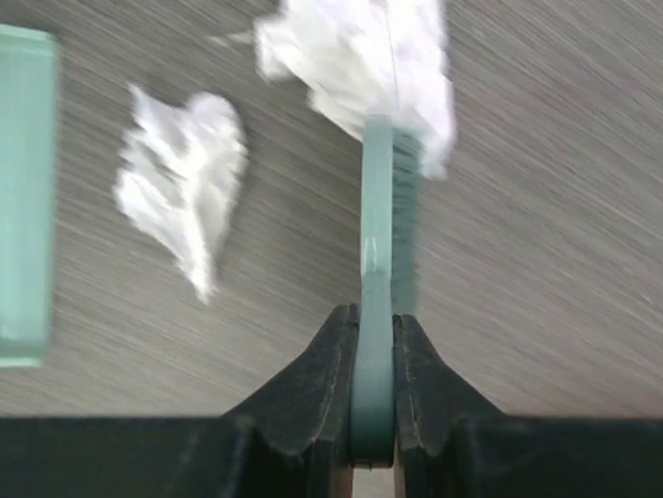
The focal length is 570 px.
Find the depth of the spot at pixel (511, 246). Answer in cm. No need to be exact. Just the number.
29
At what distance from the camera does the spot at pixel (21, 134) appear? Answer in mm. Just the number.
257
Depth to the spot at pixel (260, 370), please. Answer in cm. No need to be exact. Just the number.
29
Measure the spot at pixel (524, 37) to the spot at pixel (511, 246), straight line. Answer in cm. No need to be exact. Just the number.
10
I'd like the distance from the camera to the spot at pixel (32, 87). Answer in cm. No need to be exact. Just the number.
25
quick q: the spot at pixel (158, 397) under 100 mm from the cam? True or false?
false
